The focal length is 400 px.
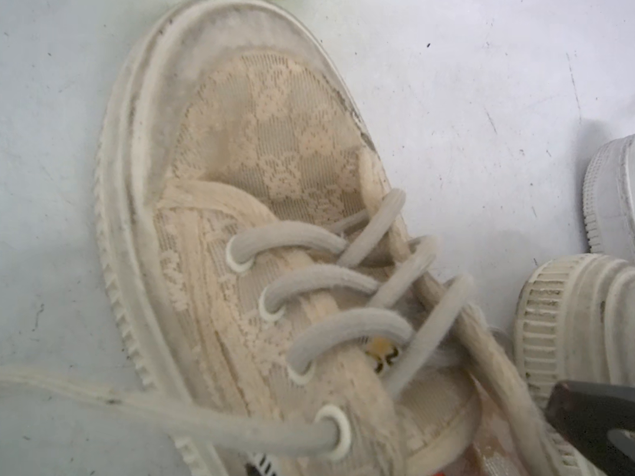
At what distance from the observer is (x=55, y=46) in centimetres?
14.4

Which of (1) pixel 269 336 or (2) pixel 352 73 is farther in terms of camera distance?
(2) pixel 352 73

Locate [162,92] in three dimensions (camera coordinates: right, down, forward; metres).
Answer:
(-0.042, -0.036, 0.111)

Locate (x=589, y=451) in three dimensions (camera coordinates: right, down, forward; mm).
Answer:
(75, 55, 105)

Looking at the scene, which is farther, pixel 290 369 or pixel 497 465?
pixel 497 465

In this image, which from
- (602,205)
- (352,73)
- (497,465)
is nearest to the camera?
(497,465)

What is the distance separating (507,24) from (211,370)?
1.006ft

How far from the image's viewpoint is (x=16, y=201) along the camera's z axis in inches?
4.90

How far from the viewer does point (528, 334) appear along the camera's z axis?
0.620 ft

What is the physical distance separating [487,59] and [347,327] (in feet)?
0.81

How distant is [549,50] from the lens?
307mm

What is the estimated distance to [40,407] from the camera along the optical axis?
0.11m

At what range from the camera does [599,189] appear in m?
0.26

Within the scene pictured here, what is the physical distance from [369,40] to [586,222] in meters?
0.18

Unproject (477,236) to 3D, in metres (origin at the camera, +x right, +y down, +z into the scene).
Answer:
(0.087, 0.000, 0.215)

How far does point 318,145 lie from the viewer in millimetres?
139

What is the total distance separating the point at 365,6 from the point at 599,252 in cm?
19.9

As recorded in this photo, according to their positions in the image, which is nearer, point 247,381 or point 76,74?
point 247,381

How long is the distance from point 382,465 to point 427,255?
5.4 cm

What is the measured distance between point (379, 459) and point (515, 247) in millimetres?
191

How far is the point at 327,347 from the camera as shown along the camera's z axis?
0.08 metres

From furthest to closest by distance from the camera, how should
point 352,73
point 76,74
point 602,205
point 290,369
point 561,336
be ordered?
point 602,205
point 352,73
point 561,336
point 76,74
point 290,369

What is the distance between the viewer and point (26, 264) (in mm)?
121
